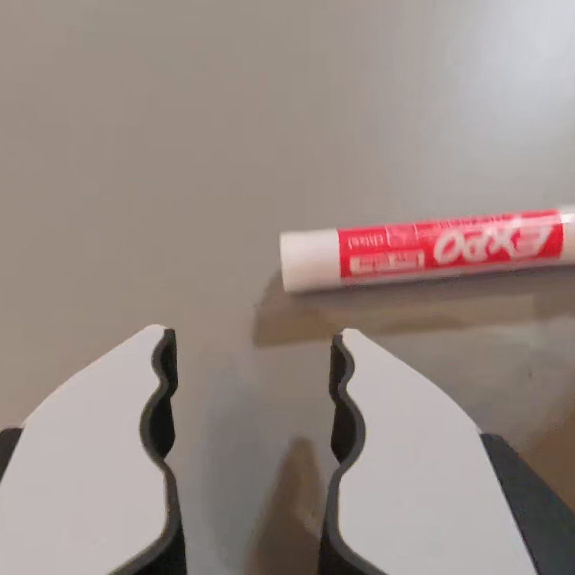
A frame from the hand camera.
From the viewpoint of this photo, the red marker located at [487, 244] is 0.16 metres away.
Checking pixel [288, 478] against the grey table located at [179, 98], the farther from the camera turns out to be the grey table located at [179, 98].
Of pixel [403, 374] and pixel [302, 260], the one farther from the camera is pixel [302, 260].
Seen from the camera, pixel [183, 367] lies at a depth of 0.17 metres.
